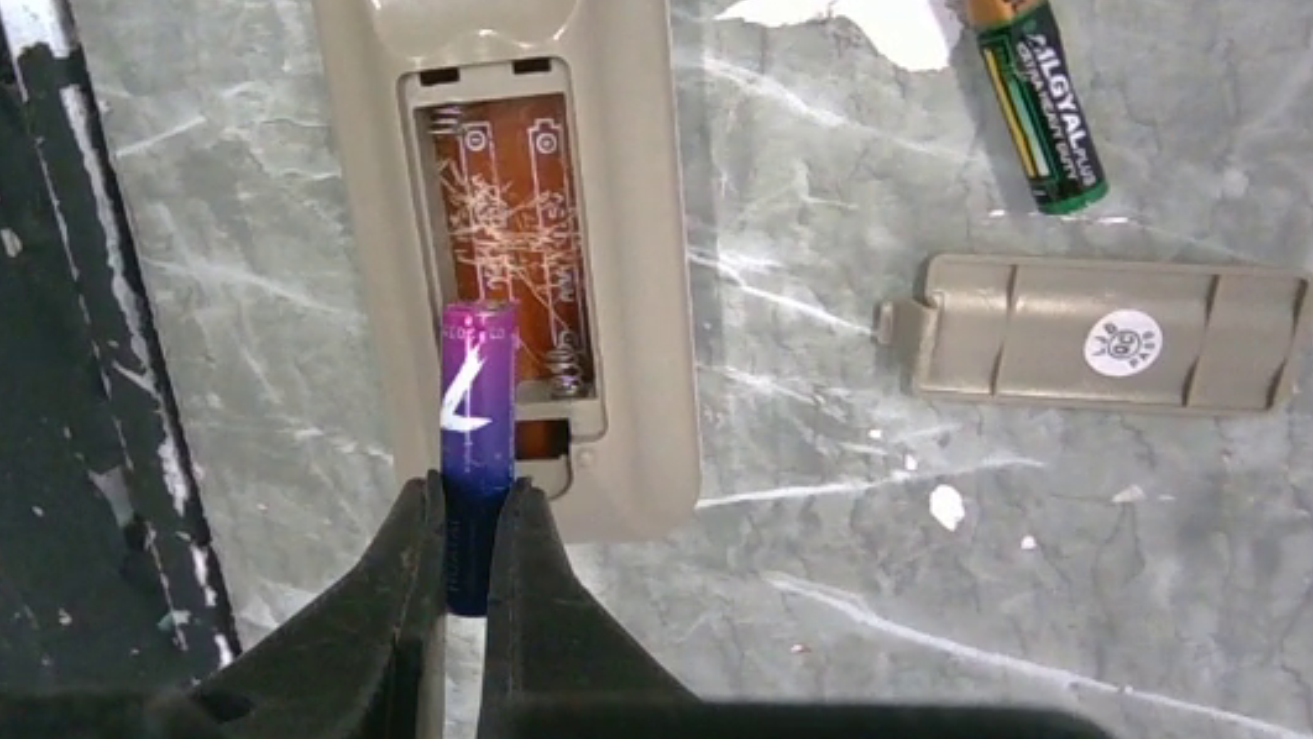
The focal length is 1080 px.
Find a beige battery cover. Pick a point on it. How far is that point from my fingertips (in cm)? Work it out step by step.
Where the fingertips would meet: at (479, 505), depth ≈ 14.9 cm
Beige battery cover: at (1109, 334), depth ≈ 16.5 cm
Ahead = object depth − fingertip depth = 16.5 − 14.9 = 1.6 cm
Right of the fingertips ≈ 9.7 cm
Down from the fingertips ≈ -2.4 cm
Total distance = √(ahead² + right² + down²) = √(1.6² + 9.7² + (-2.4)²) = 10.1 cm
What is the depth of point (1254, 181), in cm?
15.5
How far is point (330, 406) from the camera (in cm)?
19.1
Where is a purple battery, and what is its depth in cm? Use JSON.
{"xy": [473, 401], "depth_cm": 14.1}
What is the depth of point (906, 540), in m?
0.18
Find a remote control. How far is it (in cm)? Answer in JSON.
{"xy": [495, 28], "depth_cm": 14.1}
